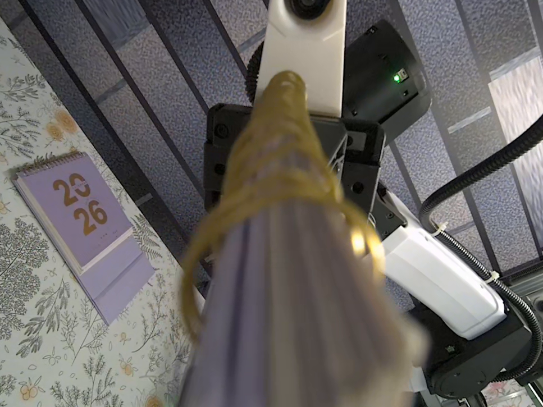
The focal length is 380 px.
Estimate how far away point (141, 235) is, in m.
0.668
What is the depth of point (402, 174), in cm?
70.5
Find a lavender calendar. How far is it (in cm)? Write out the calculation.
Position in the image: (73, 204)
Opposite edges: (45, 161), (134, 295)
Span in the image = √((134 − 45)² + (295 − 161)²) = 161 px
True span ≈ 21.8 cm
Distance from the camera = focal length × true span / span in the image = 380 × 21.8 / 161 = 51.5 cm
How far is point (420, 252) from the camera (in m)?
0.321
